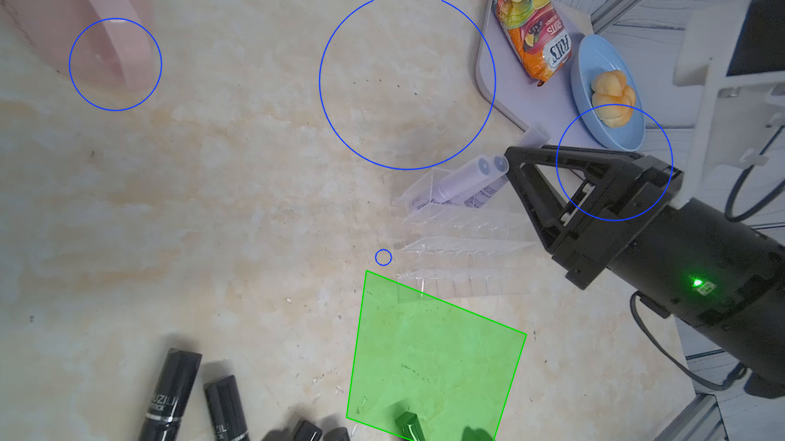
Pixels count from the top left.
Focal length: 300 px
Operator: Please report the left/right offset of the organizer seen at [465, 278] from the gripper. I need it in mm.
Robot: right by 106
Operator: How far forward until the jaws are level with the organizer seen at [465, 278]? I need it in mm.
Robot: 228
